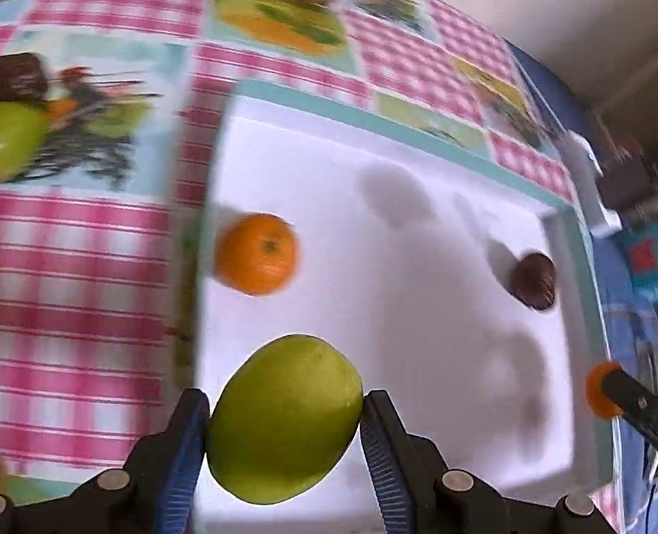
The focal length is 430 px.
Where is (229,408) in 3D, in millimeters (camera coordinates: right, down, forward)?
(-24, 35, 98)

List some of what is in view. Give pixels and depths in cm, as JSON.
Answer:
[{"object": "checked tablecloth", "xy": [52, 368], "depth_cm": 14.3}, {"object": "white tray", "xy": [411, 299], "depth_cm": 23.6}, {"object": "green fruit", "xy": [284, 418], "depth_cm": 9.5}]

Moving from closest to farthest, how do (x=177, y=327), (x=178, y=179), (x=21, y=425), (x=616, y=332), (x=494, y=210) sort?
(x=21, y=425), (x=177, y=327), (x=178, y=179), (x=494, y=210), (x=616, y=332)

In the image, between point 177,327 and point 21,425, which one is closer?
point 21,425

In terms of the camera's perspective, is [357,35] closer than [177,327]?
No

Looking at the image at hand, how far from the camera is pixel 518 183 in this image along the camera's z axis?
30.0 cm

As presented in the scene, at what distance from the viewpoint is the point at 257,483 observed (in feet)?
0.313

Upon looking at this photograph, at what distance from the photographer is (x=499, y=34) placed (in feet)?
1.656

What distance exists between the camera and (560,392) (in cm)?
27.5

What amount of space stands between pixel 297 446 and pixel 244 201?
0.142m

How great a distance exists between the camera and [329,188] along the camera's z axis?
23.8 cm

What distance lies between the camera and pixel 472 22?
0.457 m

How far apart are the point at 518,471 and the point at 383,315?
0.140 meters

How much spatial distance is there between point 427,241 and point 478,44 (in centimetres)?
33.1

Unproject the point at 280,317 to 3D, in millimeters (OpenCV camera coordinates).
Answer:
(-22, 24, 196)

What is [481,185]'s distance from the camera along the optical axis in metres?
0.300

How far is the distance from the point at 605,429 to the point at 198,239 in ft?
1.022

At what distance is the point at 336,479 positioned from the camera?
17.9 centimetres
